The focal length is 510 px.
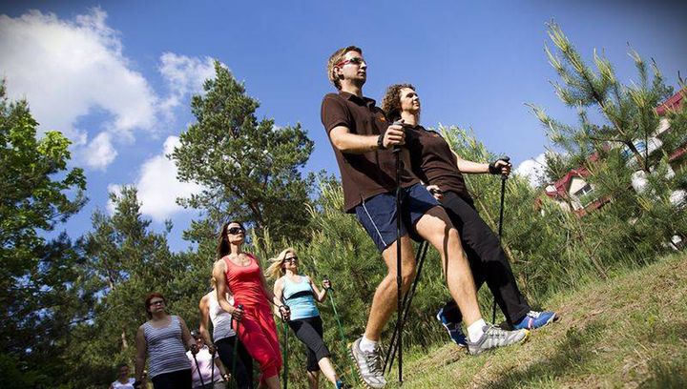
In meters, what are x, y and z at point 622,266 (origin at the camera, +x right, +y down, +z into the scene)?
(3.76, 0.97, 6.91)

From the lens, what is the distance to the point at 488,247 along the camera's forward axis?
3.88 metres

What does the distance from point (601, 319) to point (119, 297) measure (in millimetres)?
24656

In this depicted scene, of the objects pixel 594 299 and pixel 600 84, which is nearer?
pixel 594 299

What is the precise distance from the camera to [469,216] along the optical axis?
3998 mm

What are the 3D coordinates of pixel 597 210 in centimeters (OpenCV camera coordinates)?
(370, 23, 746)

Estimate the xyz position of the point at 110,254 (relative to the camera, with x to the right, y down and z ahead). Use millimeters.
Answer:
(-13486, 3447, 29656)

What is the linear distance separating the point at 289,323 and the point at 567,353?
11.8ft

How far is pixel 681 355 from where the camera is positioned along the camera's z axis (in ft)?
6.37

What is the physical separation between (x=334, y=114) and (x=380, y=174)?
18.3 inches

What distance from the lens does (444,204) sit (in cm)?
408

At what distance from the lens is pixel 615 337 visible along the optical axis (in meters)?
2.53

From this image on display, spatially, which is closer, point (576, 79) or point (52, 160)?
point (576, 79)

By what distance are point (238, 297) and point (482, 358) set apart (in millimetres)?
2301

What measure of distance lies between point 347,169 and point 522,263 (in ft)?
15.9

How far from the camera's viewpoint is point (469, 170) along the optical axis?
14.2ft

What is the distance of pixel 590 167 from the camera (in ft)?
23.6

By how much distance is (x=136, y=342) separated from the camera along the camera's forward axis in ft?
16.6

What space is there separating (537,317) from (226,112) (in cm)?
2115

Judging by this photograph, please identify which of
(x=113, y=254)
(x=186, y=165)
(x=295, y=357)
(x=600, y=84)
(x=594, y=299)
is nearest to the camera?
(x=594, y=299)

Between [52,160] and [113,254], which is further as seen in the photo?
[113,254]

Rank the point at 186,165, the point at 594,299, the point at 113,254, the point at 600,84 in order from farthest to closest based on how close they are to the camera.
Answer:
the point at 113,254
the point at 186,165
the point at 600,84
the point at 594,299

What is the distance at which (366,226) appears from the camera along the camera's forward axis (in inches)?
124
